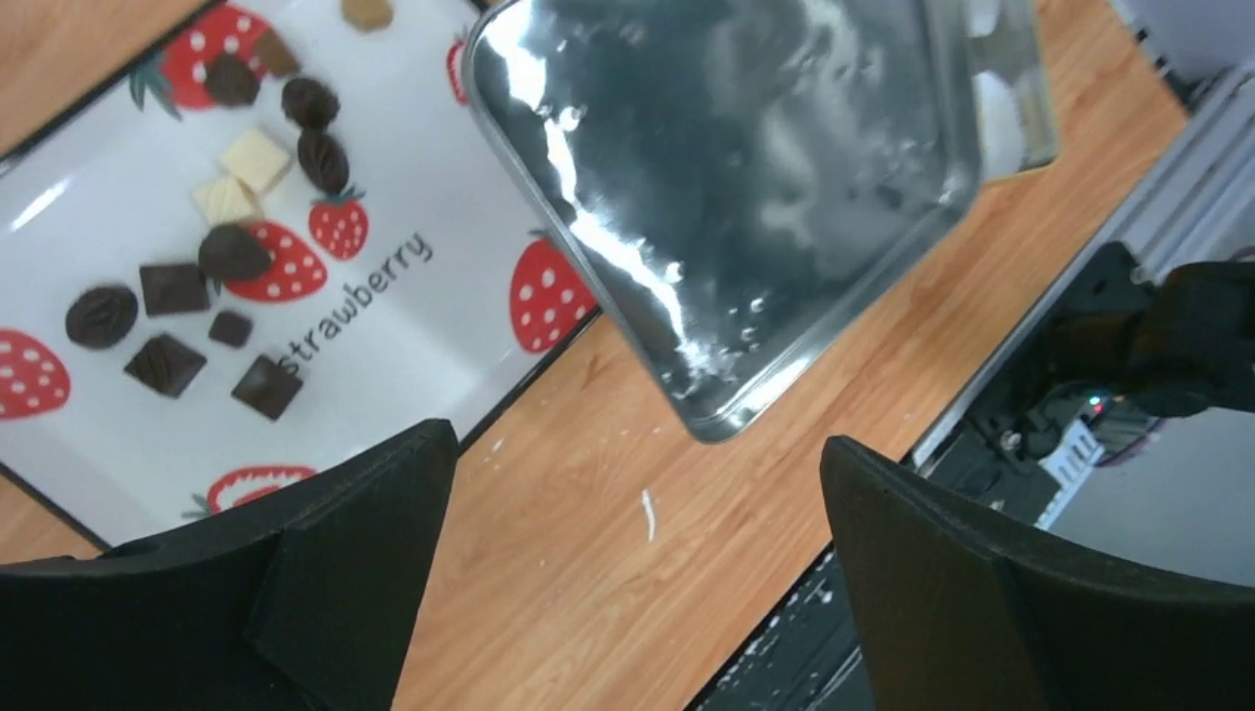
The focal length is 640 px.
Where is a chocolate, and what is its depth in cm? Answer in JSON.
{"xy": [102, 314], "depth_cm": 32.3}
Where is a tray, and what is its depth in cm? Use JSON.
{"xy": [746, 177], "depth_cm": 22.7}
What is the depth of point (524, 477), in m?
0.39
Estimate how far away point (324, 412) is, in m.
0.36
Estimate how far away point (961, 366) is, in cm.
47.3
